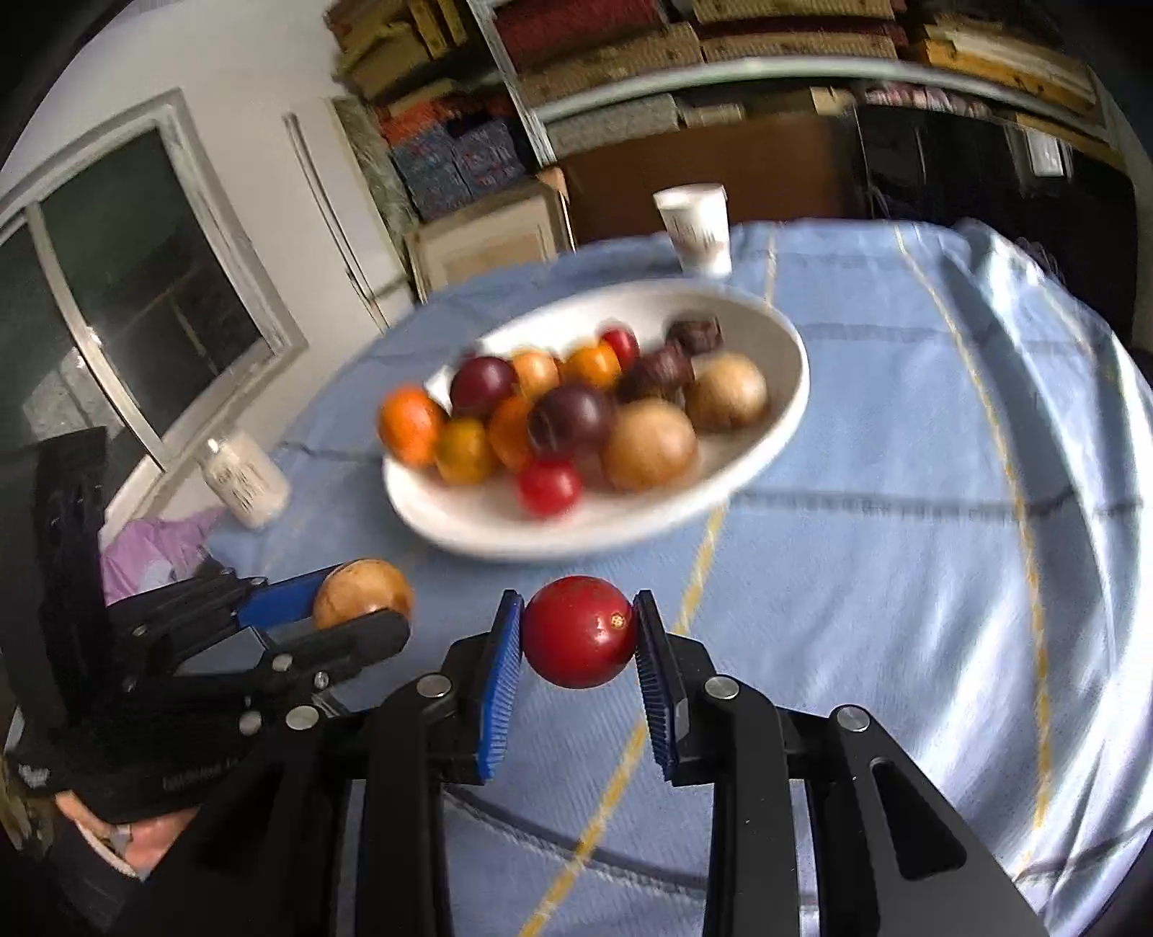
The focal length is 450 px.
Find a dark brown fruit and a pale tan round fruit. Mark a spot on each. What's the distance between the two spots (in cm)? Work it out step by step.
Dark brown fruit: at (574, 418), depth: about 17.9 cm
Pale tan round fruit: at (650, 447), depth: about 19.2 cm
Offset across the image: about 3.4 cm
Depth offset = 19.2 - 17.9 = 1.3 cm
Straight-line distance = sqrt(offset across the image^2 + depth offset^2) = sqrt(3.4^2 + 1.3^2) = 3.6 cm
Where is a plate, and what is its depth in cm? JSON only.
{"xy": [478, 518], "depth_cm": 22.9}
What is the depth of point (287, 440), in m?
0.45
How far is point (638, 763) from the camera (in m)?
0.13
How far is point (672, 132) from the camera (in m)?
0.89
